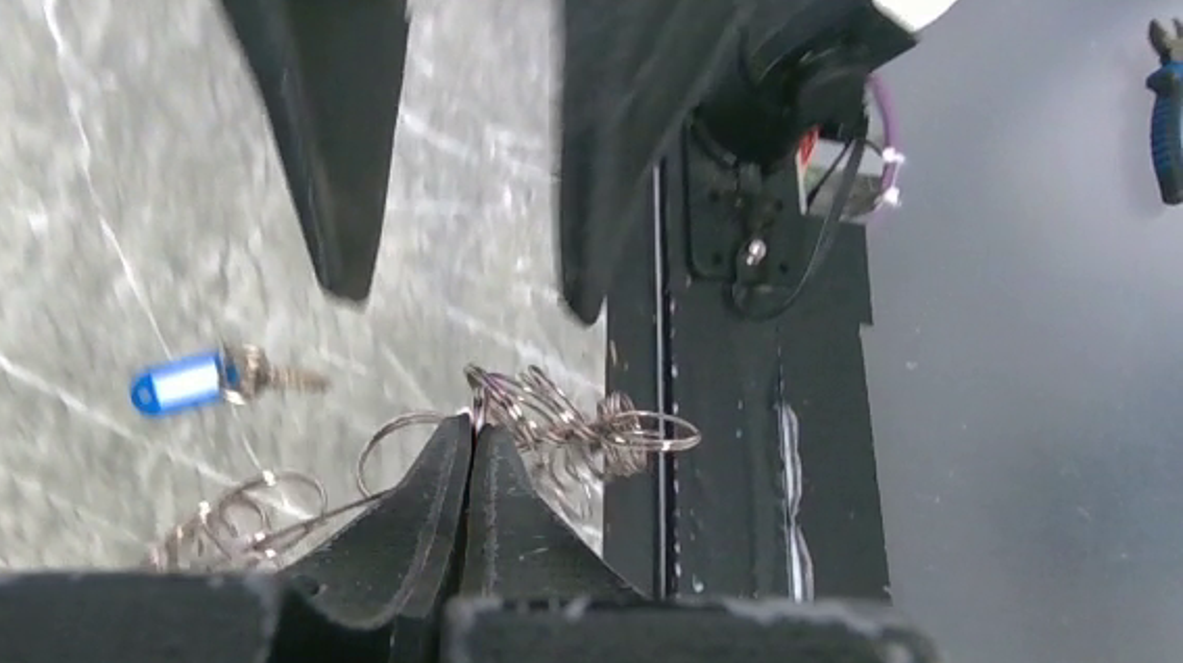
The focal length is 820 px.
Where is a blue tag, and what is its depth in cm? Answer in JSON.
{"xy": [188, 382], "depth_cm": 39.0}
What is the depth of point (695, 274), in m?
0.457
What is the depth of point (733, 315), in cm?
45.6
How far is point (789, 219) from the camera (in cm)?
47.4
